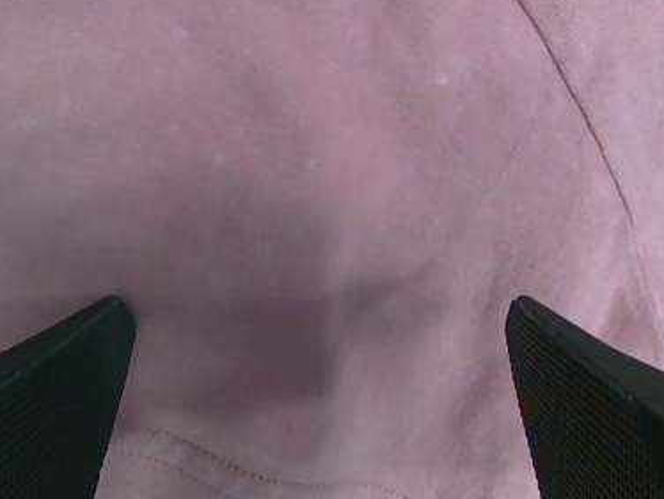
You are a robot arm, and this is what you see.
Query: How far is it, along the gripper's heading, from the fingertips to the cloth at (316, 73)? Tell me briefly.
Result: 41 millimetres.
Query: Determine whether the gripper is lined up with the cloth at (316, 73) to a tolerance of 20 millimetres. (Y/N)
Result: N.
